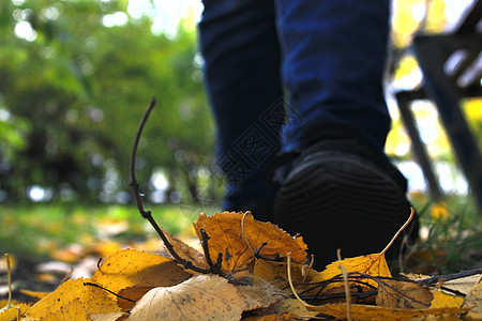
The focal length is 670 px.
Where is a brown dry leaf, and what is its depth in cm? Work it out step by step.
Location: (254, 235)
Edge pixels: (194, 228), (305, 249)
Size in pixels = √((305 − 194)² + (249 − 228)²) = 113 px
Actual size ≈ 6.1 cm
Distance = focal length × actual size ÷ size in pixels = 670 × 6.1 ÷ 113 = 36.2 cm
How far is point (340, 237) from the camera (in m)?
0.456
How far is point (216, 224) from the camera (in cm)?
36.4
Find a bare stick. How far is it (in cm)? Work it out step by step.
Location: (139, 201)
Edge pixels: (152, 98), (186, 268)
Size in pixels = √((186 − 152)² + (268 − 98)²) = 173 px
Actual size ≈ 8.6 cm
Distance = focal length × actual size ÷ size in pixels = 670 × 8.6 ÷ 173 = 33.3 cm
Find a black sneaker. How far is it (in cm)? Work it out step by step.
Location: (344, 201)
Edge pixels: (281, 187), (417, 218)
Size in pixels = √((417 − 281)² + (218 − 187)²) = 139 px
Actual size ≈ 9.4 cm
Distance = focal length × actual size ÷ size in pixels = 670 × 9.4 ÷ 139 = 45.3 cm
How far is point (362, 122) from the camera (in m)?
0.514
